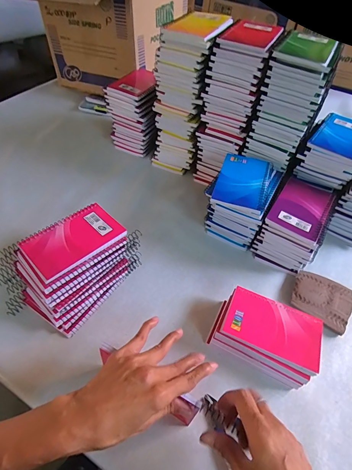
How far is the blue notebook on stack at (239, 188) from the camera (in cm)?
48.5
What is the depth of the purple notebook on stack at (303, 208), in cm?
47.7
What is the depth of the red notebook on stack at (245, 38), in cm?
48.0
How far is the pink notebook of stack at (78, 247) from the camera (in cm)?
41.2
